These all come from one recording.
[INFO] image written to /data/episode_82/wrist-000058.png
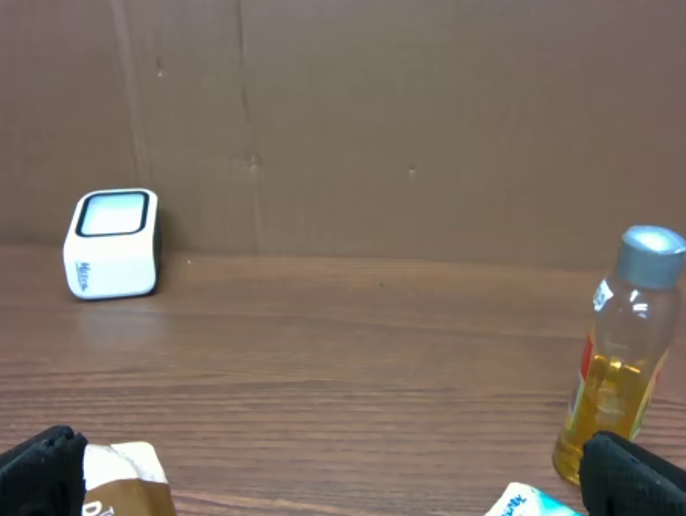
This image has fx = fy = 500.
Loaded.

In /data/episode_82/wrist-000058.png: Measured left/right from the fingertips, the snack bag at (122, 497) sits one hundred twenty-six millimetres left.
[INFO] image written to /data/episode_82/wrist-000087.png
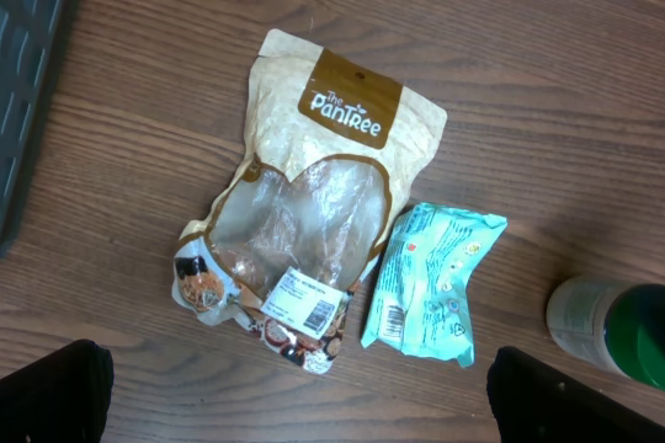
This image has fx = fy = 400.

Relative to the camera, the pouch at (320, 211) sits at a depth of two hundred eighty-one millimetres.
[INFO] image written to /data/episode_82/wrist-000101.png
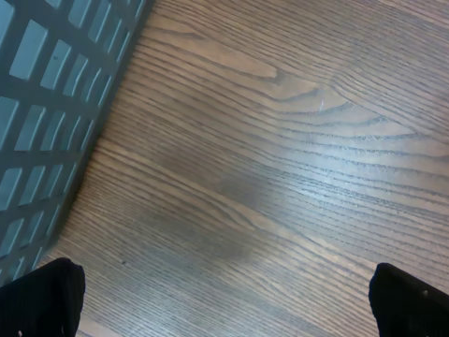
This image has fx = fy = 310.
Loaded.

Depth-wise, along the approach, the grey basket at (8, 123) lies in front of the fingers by sixty-eight millimetres.
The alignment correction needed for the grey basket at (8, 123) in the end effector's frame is one hundred two millimetres left and twenty-nine millimetres up.
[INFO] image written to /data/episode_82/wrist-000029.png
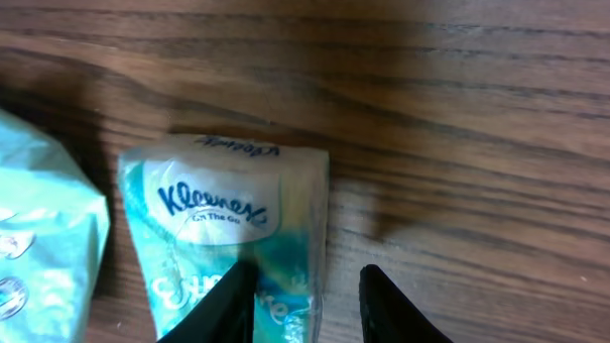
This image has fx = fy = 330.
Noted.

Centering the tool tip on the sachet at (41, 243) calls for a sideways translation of ninety millimetres left.
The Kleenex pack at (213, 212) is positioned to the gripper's left.
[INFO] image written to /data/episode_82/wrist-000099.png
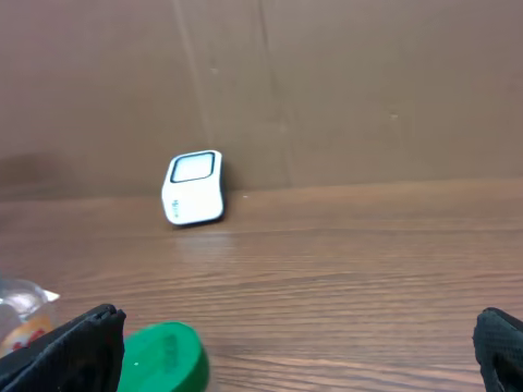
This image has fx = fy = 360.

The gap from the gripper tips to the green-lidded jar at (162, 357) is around one hundred seventy-two millimetres.
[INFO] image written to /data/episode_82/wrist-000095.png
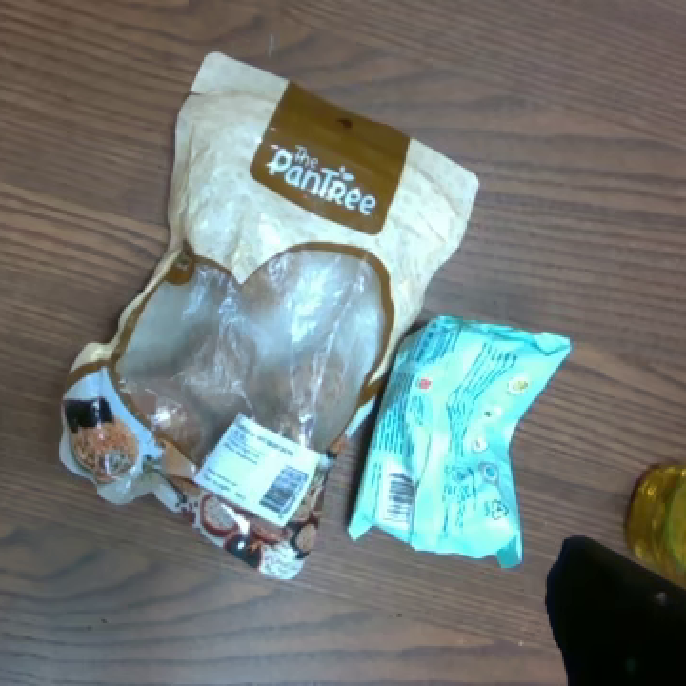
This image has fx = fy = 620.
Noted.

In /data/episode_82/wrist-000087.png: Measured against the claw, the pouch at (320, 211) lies right.
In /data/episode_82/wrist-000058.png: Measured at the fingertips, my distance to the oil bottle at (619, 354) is two hundred thirty-six millimetres.
